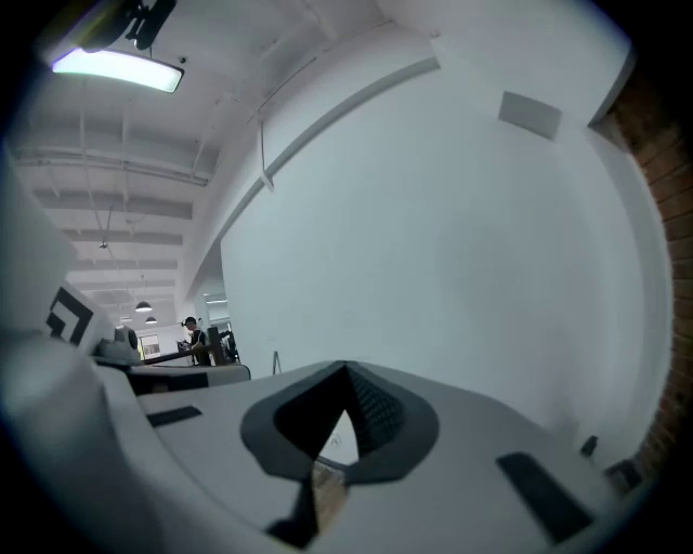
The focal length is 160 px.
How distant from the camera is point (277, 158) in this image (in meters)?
0.826

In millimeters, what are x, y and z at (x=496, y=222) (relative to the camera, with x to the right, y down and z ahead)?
(437, -164, 370)

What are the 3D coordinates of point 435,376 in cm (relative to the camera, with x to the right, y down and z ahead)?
(29.3, 32.9, 46.0)

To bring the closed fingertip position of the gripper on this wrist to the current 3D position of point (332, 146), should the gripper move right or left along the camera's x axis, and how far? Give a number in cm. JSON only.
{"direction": "left", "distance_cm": 6.8}

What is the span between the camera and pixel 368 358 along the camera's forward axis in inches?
23.49

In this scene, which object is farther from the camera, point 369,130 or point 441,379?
point 369,130

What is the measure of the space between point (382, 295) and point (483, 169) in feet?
1.802

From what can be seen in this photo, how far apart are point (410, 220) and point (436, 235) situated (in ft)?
0.329

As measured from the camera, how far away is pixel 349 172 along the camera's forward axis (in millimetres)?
635

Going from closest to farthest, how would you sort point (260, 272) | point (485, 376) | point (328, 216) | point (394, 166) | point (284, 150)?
point (485, 376), point (394, 166), point (328, 216), point (284, 150), point (260, 272)

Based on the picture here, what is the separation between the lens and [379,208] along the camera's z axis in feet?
1.867

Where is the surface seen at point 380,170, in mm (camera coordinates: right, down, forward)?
(126, -416, 560)

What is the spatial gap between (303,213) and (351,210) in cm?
28.3

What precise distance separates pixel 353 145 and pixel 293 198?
0.412 meters

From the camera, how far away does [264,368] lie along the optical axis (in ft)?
3.368

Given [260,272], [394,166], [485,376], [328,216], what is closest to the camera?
[485,376]

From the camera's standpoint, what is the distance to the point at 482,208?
1.278 ft

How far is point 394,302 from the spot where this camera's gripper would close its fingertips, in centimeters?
47.0

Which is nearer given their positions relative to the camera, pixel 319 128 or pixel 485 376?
pixel 485 376

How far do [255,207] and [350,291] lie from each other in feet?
3.260

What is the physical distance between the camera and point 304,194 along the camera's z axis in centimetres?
77.6

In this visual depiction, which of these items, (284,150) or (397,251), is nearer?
(397,251)

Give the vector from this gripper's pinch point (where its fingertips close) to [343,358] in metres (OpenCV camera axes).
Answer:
(-0.012, 0.295, 0.553)

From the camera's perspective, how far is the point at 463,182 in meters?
0.412

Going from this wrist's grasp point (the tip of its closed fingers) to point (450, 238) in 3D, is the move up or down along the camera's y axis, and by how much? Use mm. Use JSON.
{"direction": "up", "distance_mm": 173}

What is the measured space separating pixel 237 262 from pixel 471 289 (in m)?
1.524

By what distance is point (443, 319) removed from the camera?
0.459m
